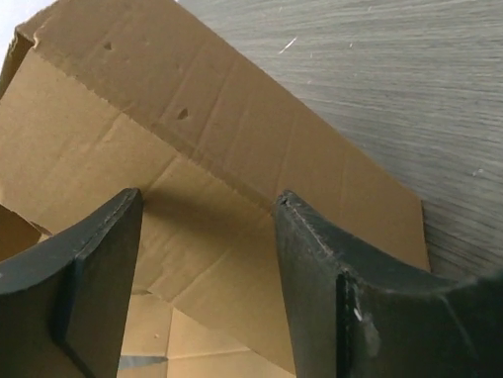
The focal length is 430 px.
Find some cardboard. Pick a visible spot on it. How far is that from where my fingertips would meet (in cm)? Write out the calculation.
Where the fingertips would meet: pixel (204, 198), depth ≈ 14.9 cm
Cardboard: pixel (138, 106), depth ≈ 13.4 cm
Ahead = object depth − fingertip depth = 13.4 − 14.9 = -1.5 cm
Right of the fingertips ≈ -2.0 cm
Down from the fingertips ≈ -3.0 cm
Straight-line distance = √(ahead² + right² + down²) = √((-1.5)² + (-2.0)² + (-3.0)²) = 3.9 cm
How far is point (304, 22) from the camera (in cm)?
36.1
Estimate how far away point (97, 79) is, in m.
0.130
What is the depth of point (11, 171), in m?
0.152
